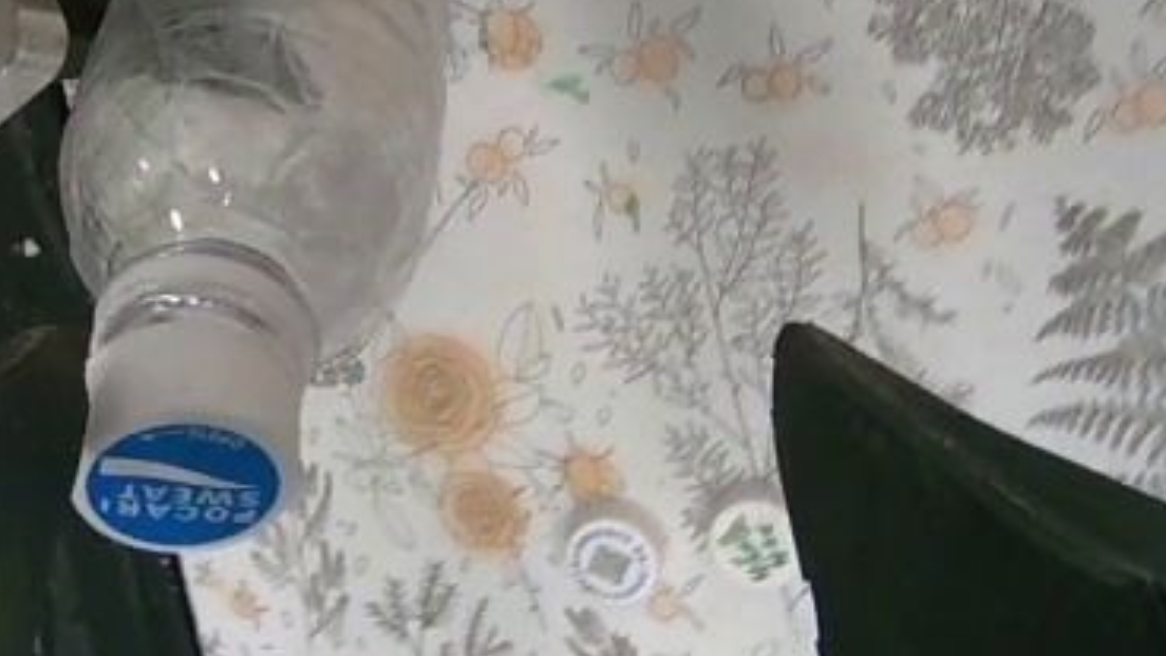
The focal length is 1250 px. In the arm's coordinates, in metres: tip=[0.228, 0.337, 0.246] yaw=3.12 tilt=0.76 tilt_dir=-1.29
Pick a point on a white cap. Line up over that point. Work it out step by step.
White cap: pixel (201, 369)
Spot straight below the gripper: (648, 140)
Gap right in the picture: about -0.029 m
Gap up in the picture: about -0.005 m
Picture right, in the arm's axes = (cos(yaw), sin(yaw)) = (cos(3.12), sin(3.12)) = (-1.000, 0.022)
Picture up, in the arm's axes = (-sin(yaw), cos(yaw)) = (-0.022, -1.000)
Move = gap right * picture right + gap up * picture up = -0.029 * (-1.000, 0.022) + (-0.005) * (-0.022, -1.000) = (0.029, 0.004) m
Goal = tip + move = (0.228, 0.337) + (0.029, 0.004) = (0.257, 0.341) m
Length of the move = sqrt(0.029^2 + 0.004^2) = 0.029 m
Lined up before the move (within 0.02 m)? 0.029 >= 0.02, so no
